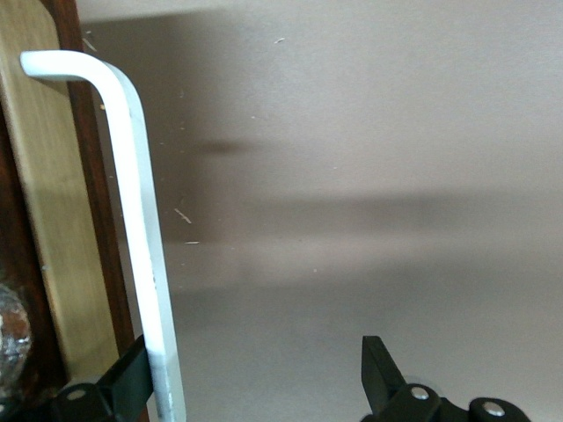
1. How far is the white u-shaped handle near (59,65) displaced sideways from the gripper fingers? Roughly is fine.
left 7 cm
